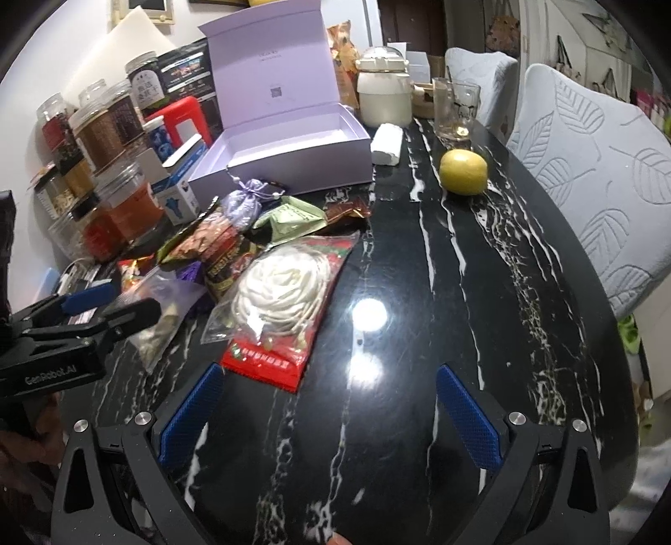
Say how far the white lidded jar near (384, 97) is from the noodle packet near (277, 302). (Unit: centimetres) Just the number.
39.0
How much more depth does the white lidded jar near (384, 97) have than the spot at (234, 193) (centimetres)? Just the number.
9.0
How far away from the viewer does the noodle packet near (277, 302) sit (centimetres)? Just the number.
17.1
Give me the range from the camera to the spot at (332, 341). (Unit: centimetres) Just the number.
17.5
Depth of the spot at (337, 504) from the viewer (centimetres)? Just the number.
10.8
